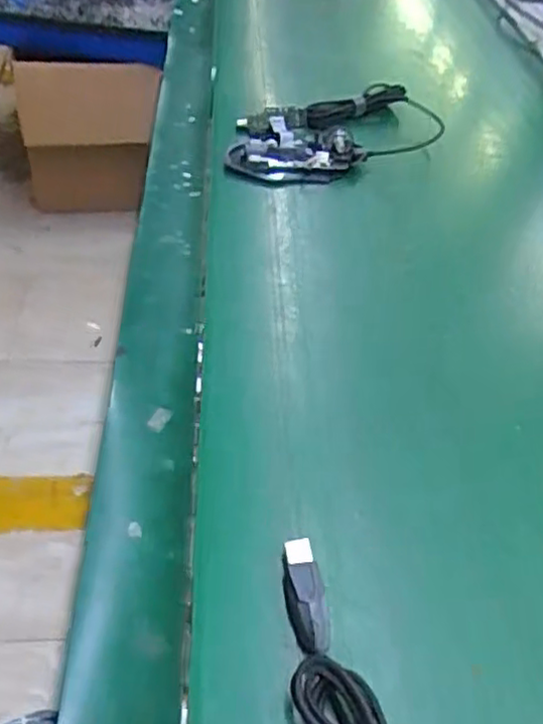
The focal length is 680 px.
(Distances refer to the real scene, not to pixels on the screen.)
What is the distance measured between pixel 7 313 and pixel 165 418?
1342 mm

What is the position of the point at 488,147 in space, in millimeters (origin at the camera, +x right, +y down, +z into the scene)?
(247, -245, 777)

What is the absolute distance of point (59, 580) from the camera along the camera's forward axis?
42.45 inches

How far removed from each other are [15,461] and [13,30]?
3.330ft

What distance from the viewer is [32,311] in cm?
159.1

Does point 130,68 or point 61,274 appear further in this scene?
point 61,274

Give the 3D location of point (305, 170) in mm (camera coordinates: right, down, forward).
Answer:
(29, -163, 579)

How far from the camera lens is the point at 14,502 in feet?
3.787

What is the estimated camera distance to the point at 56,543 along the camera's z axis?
1120mm

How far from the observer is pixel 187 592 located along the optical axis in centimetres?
32.1

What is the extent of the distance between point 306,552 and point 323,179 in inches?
14.10

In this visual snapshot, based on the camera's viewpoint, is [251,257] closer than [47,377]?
Yes

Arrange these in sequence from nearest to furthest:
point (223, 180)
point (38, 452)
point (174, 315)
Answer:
1. point (174, 315)
2. point (223, 180)
3. point (38, 452)

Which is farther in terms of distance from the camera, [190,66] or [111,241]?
[111,241]

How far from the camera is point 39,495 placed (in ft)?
3.799

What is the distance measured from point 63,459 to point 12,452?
101 millimetres

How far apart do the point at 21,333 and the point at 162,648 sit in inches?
53.41

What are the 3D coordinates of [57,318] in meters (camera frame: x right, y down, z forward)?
(-0.488, -0.099, 1.552)

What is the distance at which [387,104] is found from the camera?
65.2 cm

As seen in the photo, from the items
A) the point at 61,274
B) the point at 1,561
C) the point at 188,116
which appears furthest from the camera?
the point at 61,274

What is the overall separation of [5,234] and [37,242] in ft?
0.354

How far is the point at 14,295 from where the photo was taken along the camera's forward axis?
5.358ft

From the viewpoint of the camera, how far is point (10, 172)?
182.8 cm
